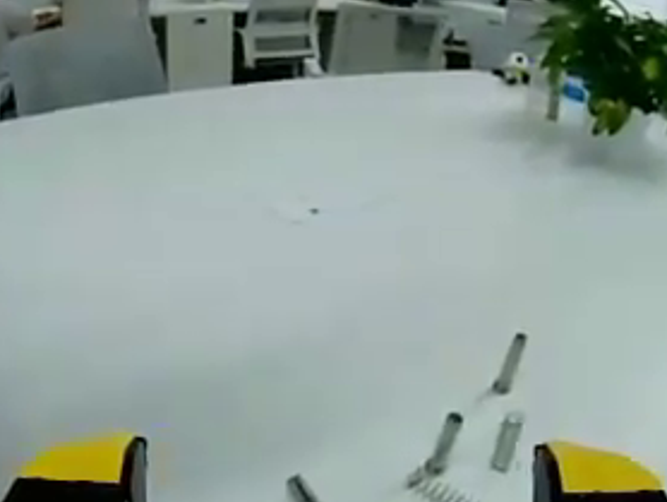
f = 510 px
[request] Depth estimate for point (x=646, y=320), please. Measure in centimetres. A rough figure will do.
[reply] 49
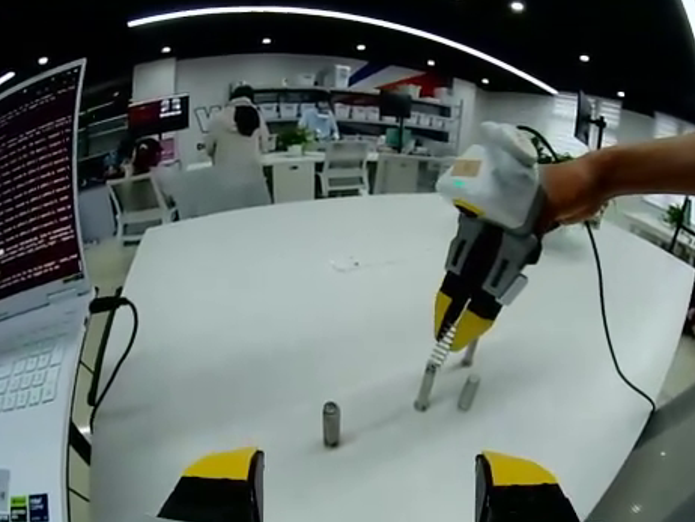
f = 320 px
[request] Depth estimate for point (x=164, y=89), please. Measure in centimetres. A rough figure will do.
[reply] 444
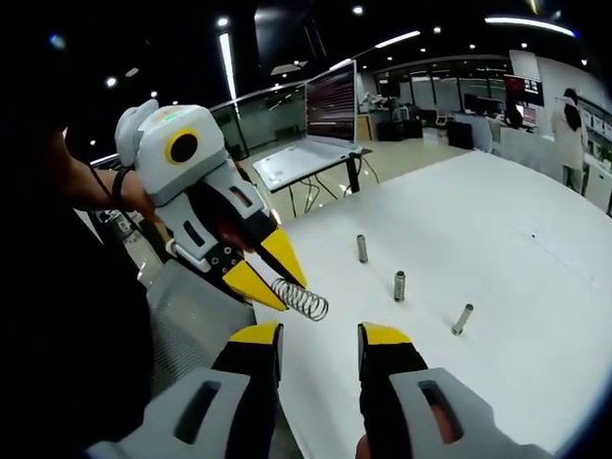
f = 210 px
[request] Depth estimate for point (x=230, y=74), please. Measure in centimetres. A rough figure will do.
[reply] 395
